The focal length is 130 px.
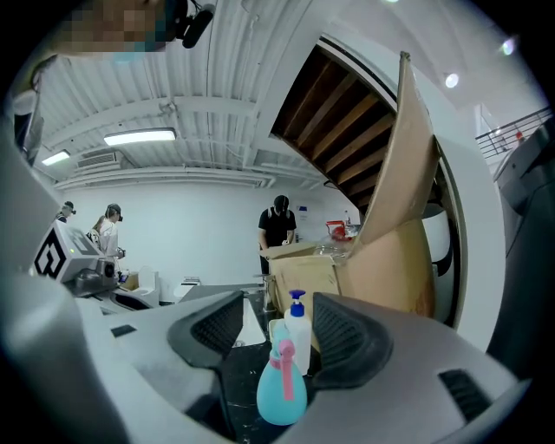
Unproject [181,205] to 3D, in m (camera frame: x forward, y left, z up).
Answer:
(2.207, 1.862, 0.384)

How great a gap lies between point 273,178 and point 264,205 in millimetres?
616

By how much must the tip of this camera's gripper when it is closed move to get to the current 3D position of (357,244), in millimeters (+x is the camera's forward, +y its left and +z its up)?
(52, -114, 26)

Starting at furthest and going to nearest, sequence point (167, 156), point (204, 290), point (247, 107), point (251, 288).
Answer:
1. point (167, 156)
2. point (247, 107)
3. point (204, 290)
4. point (251, 288)

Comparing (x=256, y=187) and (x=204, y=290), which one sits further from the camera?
(x=256, y=187)

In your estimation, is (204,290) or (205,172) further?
(205,172)

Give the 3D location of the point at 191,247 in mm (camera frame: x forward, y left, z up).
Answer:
(2154, 1594, -421)

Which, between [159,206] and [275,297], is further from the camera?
[159,206]

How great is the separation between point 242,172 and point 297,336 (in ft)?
8.280

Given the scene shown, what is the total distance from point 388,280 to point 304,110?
180.3cm

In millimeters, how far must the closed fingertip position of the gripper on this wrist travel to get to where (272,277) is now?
486

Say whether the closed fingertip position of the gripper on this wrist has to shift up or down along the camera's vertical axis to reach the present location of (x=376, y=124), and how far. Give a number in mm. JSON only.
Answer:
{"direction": "up", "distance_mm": 1132}

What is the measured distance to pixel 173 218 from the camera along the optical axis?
211.0cm

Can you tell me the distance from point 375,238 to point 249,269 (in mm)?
2534

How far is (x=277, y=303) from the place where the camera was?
0.559 meters

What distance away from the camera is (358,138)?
125.1 cm

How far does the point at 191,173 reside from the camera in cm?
205.6

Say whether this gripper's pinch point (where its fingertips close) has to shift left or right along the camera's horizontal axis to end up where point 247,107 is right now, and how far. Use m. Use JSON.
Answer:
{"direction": "left", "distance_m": 0.353}

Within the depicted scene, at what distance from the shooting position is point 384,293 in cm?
18.1

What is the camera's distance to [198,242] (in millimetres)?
2217

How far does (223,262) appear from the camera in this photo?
231.6 cm

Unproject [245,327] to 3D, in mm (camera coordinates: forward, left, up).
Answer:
(440, 127, -412)

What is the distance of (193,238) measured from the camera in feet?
7.210

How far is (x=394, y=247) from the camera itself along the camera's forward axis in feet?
0.713

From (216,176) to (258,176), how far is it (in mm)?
807

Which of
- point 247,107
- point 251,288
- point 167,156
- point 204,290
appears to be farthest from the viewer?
point 167,156

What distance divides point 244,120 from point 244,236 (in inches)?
78.40
